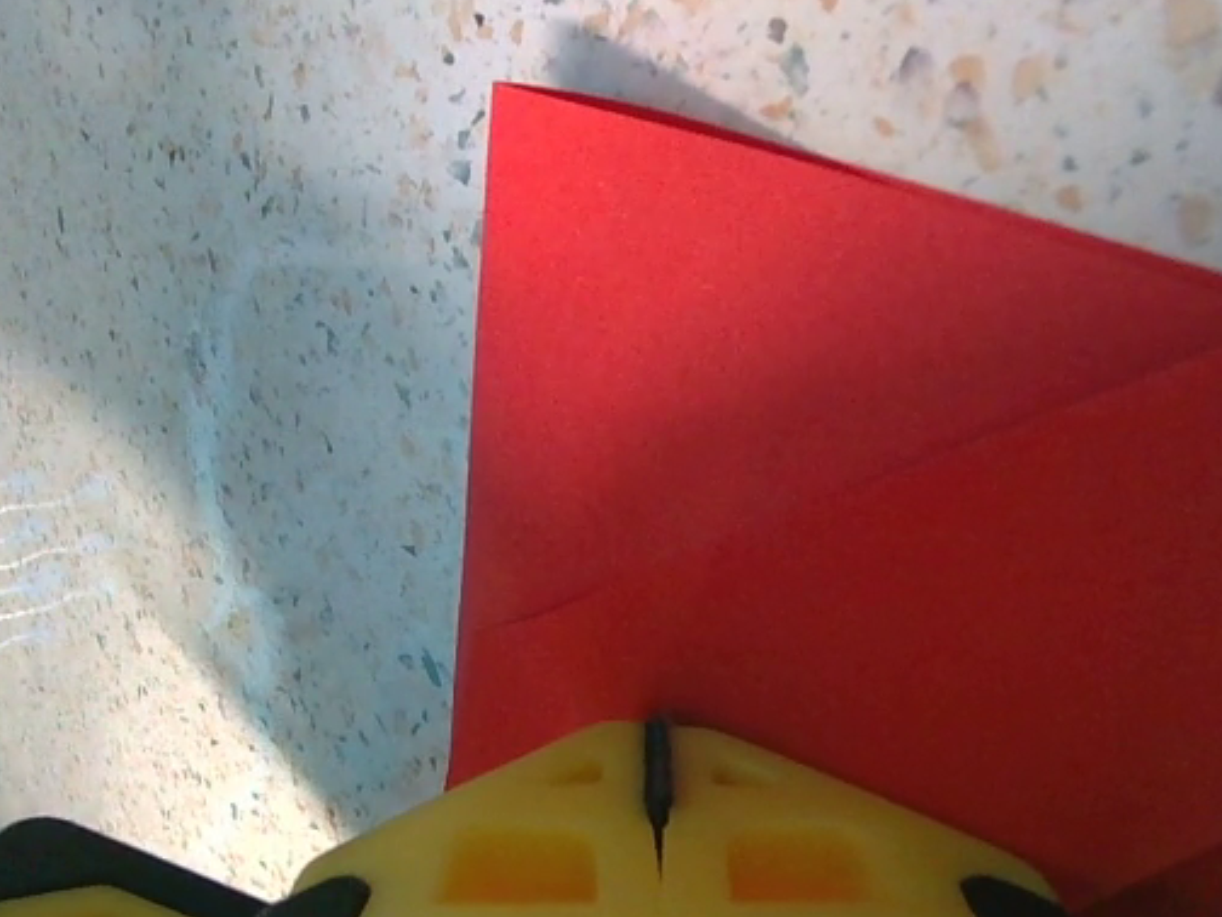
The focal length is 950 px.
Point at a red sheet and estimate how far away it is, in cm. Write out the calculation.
Position in the image: (818, 496)
Endpoints: (884, 791), (998, 212)
Apparent size = √((998 - 884)² + (791 - 212)²) = 590 px
Real size ≈ 4.4 cm
Depth = focal length × real size / apparent size = 950 × 4.4 / 590 = 7.1 cm
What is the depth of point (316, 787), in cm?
15.8
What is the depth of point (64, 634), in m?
0.259
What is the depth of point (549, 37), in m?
0.087
